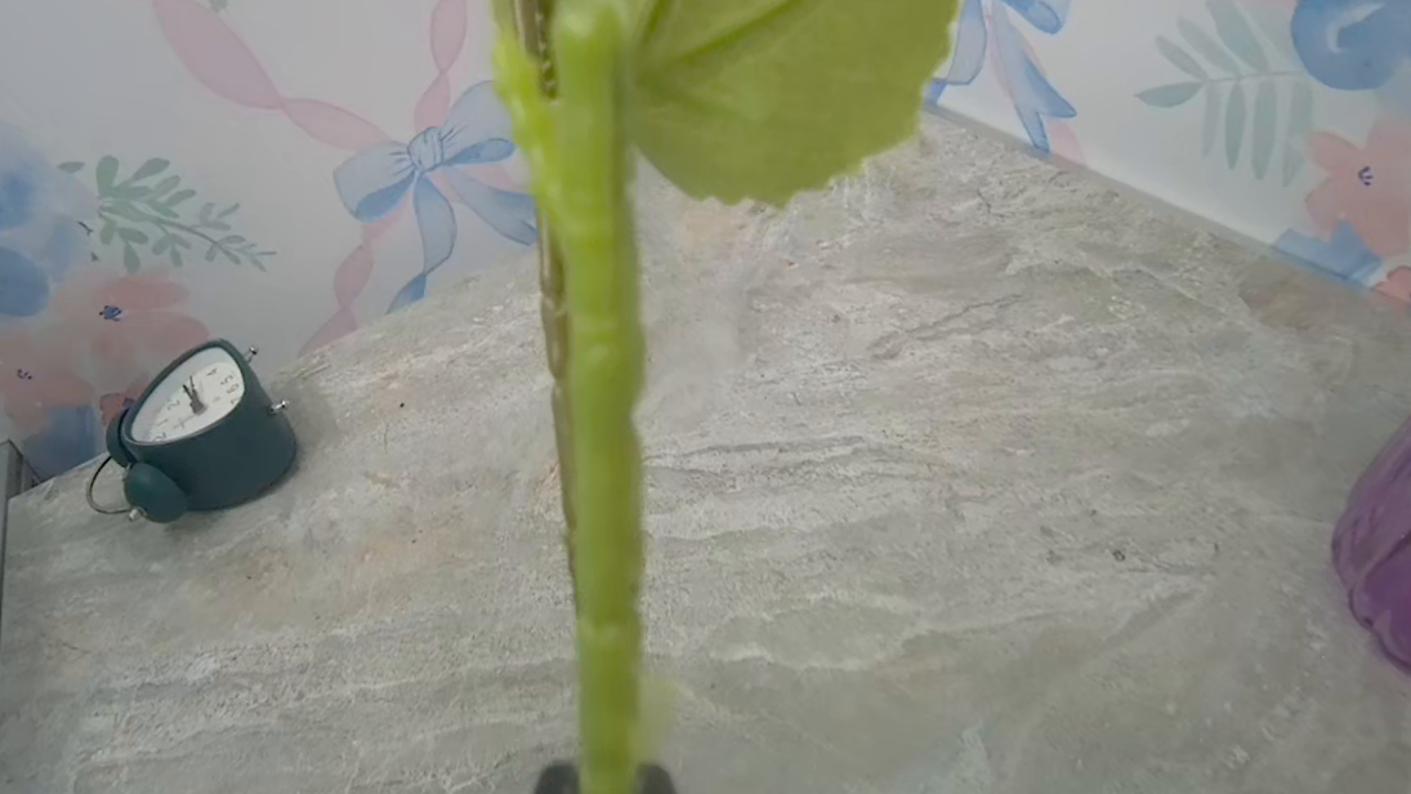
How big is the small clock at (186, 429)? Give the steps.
Actual size ~ 8.6 cm
Opposite edges: (152, 382), (238, 502)
Size in the image = sqrt((238 - 152)**2 + (502 - 382)**2) = 148 px
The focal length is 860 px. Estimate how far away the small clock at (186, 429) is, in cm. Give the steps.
Distance = focal length * actual size / size in the image = 860 * 8.6 / 148 = 50.0 cm
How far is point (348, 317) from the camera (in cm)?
67.2
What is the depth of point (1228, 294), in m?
0.48
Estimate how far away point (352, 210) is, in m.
0.63
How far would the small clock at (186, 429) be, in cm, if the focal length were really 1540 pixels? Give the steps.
Distance = focal length * actual size / size in the image = 1540 * 8.6 / 148 = 89.5 cm
